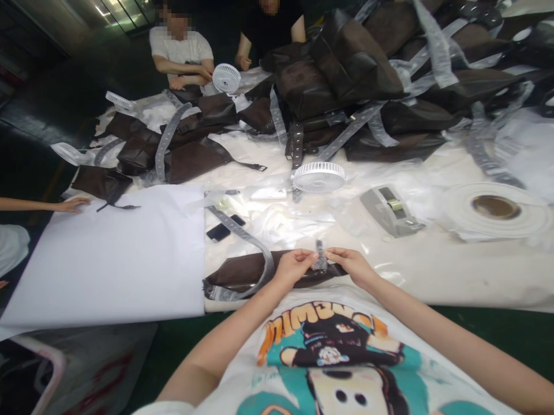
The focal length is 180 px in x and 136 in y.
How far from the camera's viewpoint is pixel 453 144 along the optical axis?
74.4cm

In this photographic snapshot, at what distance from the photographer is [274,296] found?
356 millimetres

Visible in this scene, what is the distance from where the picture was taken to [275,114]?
0.828 meters

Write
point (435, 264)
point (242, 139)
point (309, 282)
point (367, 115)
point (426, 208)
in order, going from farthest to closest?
point (242, 139), point (367, 115), point (426, 208), point (435, 264), point (309, 282)

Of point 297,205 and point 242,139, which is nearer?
point 297,205

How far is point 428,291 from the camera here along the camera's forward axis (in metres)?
0.564

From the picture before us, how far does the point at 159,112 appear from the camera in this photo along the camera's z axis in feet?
3.677

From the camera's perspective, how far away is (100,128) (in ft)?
3.796

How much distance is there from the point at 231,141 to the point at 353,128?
0.576m

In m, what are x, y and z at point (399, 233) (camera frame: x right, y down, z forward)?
(0.377, 0.110, 0.632)

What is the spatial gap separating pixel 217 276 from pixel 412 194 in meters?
0.692

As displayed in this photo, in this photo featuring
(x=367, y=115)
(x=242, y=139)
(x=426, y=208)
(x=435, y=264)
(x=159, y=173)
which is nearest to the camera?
(x=435, y=264)

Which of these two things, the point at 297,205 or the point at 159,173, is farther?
the point at 159,173

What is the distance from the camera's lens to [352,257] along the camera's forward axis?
17.26 inches

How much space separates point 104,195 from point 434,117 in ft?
4.683

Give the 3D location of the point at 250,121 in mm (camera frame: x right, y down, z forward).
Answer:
(-140, -591, 928)

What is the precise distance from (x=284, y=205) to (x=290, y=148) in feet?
1.072

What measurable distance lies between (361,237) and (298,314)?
452mm

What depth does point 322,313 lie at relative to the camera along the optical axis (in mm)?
278

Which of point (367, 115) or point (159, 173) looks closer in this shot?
point (367, 115)

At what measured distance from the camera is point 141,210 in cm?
77.7

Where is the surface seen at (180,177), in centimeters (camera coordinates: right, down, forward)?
(-47.7, -19.6, 84.2)

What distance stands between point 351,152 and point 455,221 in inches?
17.79
